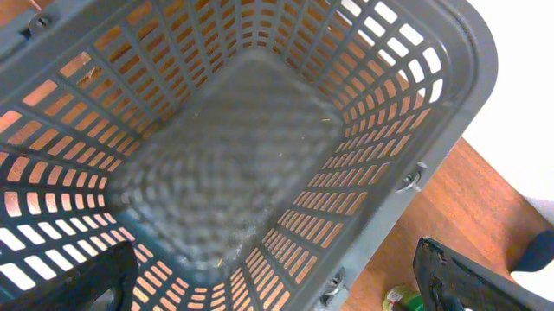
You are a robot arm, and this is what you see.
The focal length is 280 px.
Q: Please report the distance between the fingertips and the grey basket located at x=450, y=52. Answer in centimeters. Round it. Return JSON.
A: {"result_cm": 27}
